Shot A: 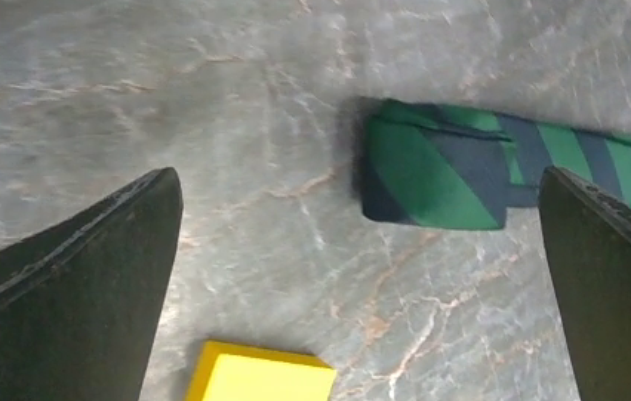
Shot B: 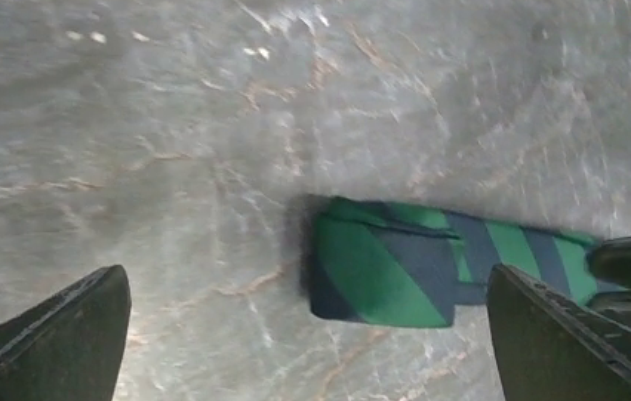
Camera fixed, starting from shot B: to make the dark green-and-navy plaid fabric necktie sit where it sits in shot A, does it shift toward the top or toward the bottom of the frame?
toward the top
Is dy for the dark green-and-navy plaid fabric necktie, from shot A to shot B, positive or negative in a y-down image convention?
positive
